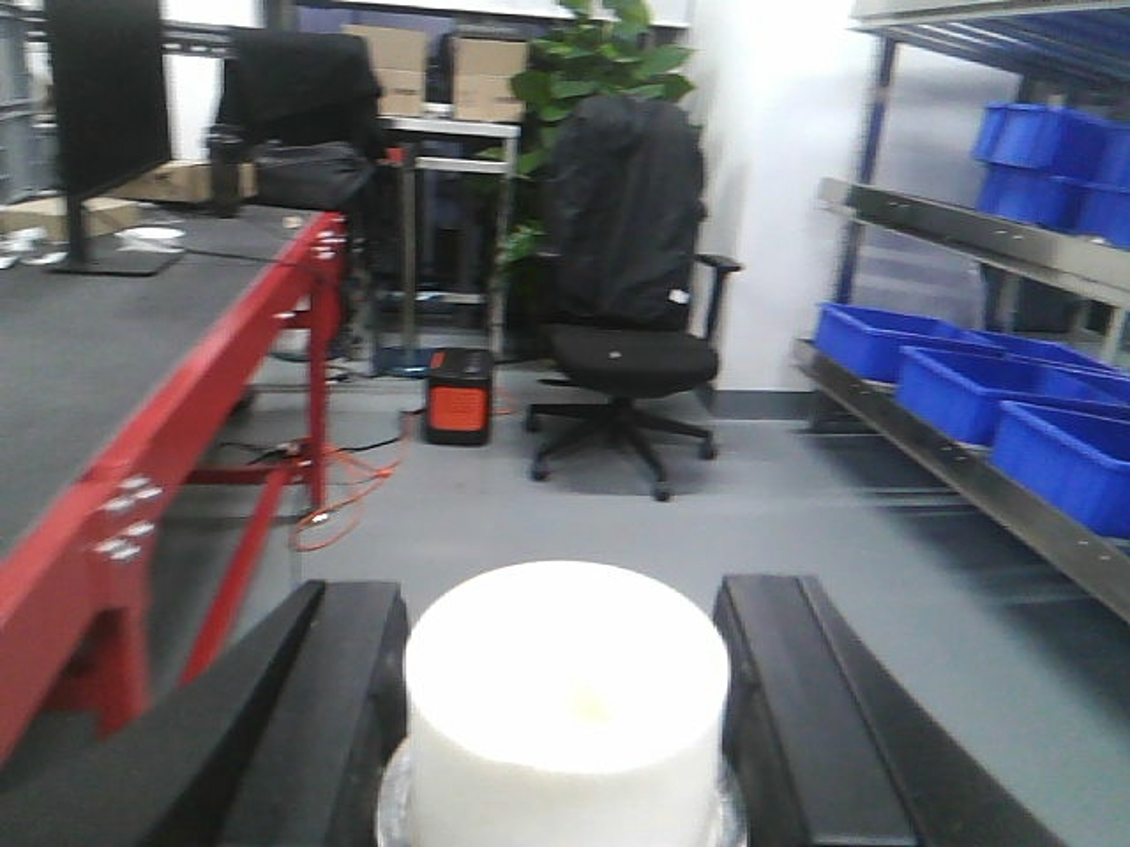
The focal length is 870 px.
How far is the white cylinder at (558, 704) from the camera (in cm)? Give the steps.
True size ≈ 3.3 cm
Edge pixels: (410, 704), (723, 704)
Apparent size = 723 - 410 = 313 px
Depth = focal length * true size / apparent size = 870 * 3.3 / 313 = 9.2 cm
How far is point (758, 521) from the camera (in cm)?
272.3
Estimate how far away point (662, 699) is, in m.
0.095
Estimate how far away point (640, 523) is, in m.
2.646
